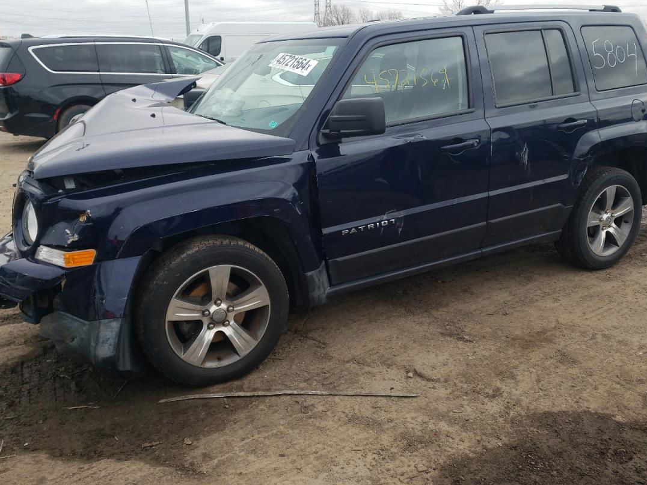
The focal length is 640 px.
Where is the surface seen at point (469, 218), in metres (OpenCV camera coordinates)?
(0.96, -0.16, 4.15)

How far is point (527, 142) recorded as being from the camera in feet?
13.9

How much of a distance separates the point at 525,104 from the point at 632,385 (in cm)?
195

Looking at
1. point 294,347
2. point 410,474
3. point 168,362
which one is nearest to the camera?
point 410,474

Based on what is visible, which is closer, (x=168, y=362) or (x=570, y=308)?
(x=168, y=362)

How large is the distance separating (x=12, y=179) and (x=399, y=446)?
7.61 meters

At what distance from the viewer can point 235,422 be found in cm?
316

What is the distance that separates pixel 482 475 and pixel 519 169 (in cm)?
225

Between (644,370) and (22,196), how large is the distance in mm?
3549

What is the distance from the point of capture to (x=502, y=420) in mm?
3078

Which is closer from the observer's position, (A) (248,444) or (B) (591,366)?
(A) (248,444)

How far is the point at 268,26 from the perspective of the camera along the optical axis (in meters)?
20.1

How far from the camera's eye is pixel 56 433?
124 inches

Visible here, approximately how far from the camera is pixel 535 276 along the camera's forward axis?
4.97 meters

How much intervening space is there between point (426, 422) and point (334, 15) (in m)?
65.0

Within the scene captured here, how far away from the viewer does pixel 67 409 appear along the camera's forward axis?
3336 mm

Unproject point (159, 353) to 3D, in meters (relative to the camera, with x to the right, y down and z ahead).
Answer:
(-0.82, 0.56, 3.23)

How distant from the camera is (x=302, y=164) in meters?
3.50

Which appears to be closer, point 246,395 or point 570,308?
point 246,395

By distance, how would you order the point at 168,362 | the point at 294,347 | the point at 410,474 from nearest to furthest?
1. the point at 410,474
2. the point at 168,362
3. the point at 294,347

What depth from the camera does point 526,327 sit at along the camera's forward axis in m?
4.08

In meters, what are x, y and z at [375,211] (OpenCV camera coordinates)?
(0.31, -0.18, 3.74)

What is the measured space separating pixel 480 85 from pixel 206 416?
2.62 meters
